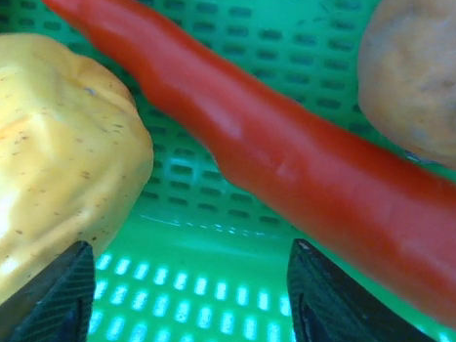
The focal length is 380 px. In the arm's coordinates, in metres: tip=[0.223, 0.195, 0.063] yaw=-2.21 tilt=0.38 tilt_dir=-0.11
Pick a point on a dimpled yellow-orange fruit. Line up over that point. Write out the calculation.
Dimpled yellow-orange fruit: pixel (3, 170)
Spot straight below the gripper: (217, 194)
Offset right in the image ~ -0.038 m
Offset up in the image ~ 0.026 m
Image right, in the arm's axes = (cos(yaw), sin(yaw)) = (cos(-2.21), sin(-2.21)) = (-0.597, -0.803)
Image up, in the arm's axes = (-sin(yaw), cos(yaw)) = (0.803, -0.597)
Move = offset right * image right + offset up * image up = -0.038 * (-0.597, -0.803) + 0.026 * (0.803, -0.597) = (0.044, 0.015) m
Goal = tip + move = (0.223, 0.195) + (0.044, 0.015) = (0.267, 0.210) m
Distance to move = sqrt(0.044**2 + 0.015**2) = 0.046 m
Lined up before the move (within 0.02 m)? 0.046 >= 0.02, so no
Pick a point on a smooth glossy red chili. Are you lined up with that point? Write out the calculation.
Smooth glossy red chili: pixel (276, 150)
Spot straight below the gripper: (217, 194)
Offset right in the image ~ 0.021 m
Offset up in the image ~ 0.024 m
Image right, in the arm's axes = (cos(yaw), sin(yaw)) = (cos(-2.21), sin(-2.21)) = (-0.597, -0.803)
Image up, in the arm's axes = (-sin(yaw), cos(yaw)) = (0.803, -0.597)
Move = offset right * image right + offset up * image up = 0.021 * (-0.597, -0.803) + 0.024 * (0.803, -0.597) = (0.007, -0.031) m
Goal = tip + move = (0.223, 0.195) + (0.007, -0.031) = (0.230, 0.164) m
Distance to move = sqrt(0.007**2 + (-0.031)**2) = 0.032 m
Lined up (within 0.02 m)? 0.032 >= 0.02, so no
